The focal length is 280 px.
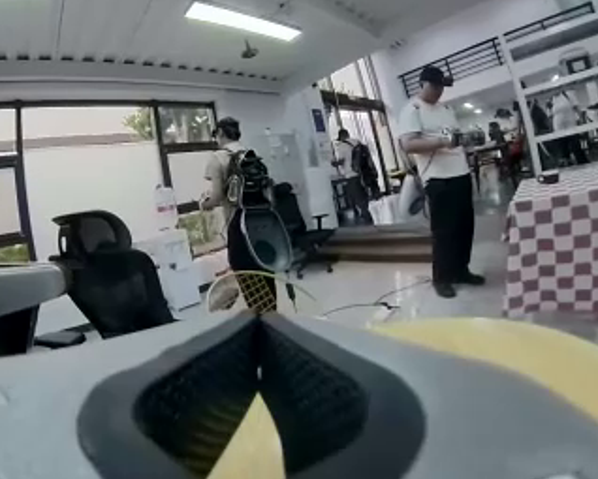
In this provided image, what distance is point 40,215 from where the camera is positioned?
2.45 meters

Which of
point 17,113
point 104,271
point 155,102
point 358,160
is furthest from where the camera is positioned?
point 358,160

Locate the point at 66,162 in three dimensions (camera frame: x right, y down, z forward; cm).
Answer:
(-276.7, -80.5, 262.2)

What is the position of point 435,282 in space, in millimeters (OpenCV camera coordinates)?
(1160, 395, 2421)

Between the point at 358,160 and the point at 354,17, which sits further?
the point at 358,160

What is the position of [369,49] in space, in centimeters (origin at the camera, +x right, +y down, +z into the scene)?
(108.2, -258.4, 339.8)

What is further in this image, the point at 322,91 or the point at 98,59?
the point at 322,91

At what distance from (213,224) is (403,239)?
257.5 centimetres

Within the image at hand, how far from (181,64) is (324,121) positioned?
2.70 meters

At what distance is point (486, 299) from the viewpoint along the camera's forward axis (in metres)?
2.00

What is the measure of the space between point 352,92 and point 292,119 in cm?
145.9

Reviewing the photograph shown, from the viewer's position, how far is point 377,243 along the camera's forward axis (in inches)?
139.65

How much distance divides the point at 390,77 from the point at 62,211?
20.279 ft

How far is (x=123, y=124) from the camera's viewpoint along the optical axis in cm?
304.8

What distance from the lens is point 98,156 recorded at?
2886mm

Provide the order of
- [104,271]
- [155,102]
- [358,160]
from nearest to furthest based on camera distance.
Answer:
1. [104,271]
2. [155,102]
3. [358,160]

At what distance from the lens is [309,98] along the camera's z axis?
465.8 cm

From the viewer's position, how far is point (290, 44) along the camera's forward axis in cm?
324.7

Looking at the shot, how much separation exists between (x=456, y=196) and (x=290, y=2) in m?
2.35

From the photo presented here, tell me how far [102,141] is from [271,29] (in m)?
2.52

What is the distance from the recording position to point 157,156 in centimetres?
339.4

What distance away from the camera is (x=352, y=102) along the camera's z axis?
501.1 cm

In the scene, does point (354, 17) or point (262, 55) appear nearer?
point (354, 17)
